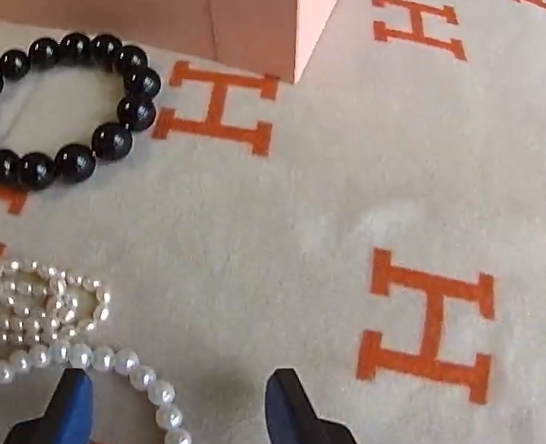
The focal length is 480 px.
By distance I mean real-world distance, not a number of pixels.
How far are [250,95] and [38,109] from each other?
0.304 ft

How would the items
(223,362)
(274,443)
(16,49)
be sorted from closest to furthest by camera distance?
(274,443)
(223,362)
(16,49)

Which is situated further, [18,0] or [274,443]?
[18,0]

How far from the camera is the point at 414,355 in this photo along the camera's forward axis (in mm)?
144

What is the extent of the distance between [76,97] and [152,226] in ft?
0.25

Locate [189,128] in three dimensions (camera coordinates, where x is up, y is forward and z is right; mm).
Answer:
(37, 183, -32)

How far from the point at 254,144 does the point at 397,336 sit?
0.283 ft

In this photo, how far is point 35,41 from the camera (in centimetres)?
19.2

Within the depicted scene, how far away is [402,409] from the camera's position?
0.14 meters

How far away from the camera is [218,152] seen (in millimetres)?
178

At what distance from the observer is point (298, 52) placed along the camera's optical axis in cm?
18.1

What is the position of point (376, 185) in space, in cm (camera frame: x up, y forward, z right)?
(1.3, 17.3, 3.8)

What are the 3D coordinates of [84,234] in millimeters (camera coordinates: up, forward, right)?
(-4, 161, -66)

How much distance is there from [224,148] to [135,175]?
0.115ft

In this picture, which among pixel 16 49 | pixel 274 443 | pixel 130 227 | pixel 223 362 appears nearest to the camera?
pixel 274 443

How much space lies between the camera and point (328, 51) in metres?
0.21

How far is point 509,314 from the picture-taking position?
15.1 centimetres

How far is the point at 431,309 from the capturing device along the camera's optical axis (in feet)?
0.50

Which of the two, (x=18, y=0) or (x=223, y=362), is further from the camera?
(x=18, y=0)

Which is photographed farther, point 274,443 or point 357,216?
point 357,216

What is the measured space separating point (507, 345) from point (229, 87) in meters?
0.14

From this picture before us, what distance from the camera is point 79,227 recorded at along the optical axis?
162mm

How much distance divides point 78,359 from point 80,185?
2.66 inches
